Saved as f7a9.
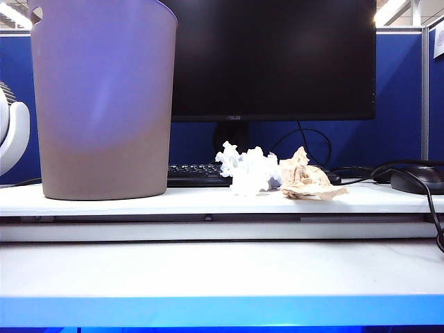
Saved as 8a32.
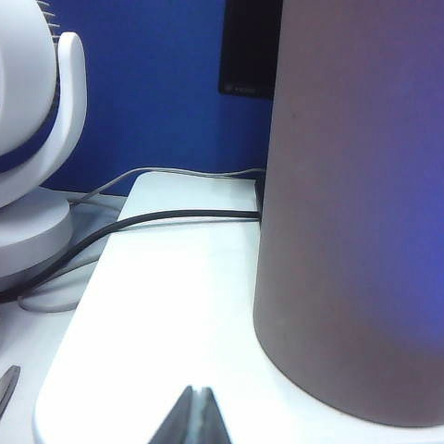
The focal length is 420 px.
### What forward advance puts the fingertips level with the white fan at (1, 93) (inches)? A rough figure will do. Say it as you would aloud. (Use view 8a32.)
eleven inches

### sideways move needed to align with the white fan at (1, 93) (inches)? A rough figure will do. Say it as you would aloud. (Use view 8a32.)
left: seven inches

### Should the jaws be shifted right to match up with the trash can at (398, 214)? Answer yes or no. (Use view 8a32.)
yes

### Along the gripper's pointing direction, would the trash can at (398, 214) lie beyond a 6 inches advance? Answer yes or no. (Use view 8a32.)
no

